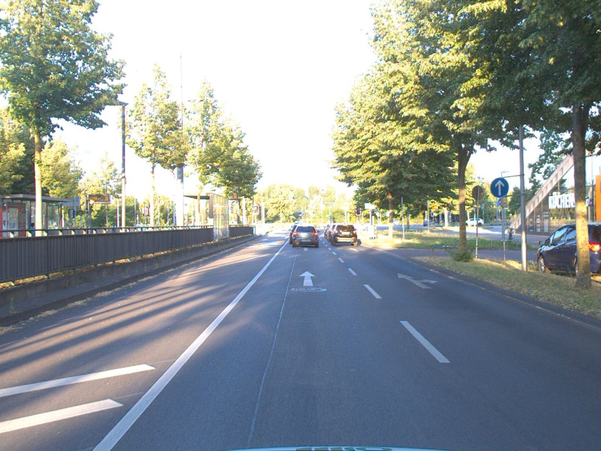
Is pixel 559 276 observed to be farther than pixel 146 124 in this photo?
No

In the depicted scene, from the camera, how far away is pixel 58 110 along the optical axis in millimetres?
13063

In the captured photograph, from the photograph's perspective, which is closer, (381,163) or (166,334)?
(166,334)

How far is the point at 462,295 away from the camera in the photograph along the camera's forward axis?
44.6 ft

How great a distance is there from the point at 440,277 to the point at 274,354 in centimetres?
1209

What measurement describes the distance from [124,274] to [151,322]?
7560 mm

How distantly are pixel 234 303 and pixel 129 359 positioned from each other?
4917mm

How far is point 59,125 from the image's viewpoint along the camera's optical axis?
13.7 m

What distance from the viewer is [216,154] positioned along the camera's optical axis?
3235cm

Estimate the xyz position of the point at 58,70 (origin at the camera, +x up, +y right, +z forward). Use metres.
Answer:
(2.98, -4.89, 12.35)

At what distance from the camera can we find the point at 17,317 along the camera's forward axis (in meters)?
9.34

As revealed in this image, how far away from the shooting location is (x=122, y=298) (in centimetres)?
1276

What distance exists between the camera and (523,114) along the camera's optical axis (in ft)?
50.0

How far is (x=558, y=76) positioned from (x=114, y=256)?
12042 mm

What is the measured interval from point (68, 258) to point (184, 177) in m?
15.0

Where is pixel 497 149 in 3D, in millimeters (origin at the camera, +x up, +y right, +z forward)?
(2811, 7636, 23410)

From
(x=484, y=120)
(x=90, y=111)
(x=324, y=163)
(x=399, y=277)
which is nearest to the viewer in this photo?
(x=90, y=111)

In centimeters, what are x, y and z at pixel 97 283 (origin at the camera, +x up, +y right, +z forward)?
(-127, -469, 1409)

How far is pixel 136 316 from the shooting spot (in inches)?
402

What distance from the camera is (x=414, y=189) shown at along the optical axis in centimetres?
4056

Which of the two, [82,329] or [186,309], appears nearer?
[82,329]

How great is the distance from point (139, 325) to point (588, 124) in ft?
33.8

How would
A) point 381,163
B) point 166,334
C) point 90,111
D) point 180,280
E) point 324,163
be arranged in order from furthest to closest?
point 324,163 > point 381,163 > point 180,280 > point 90,111 > point 166,334
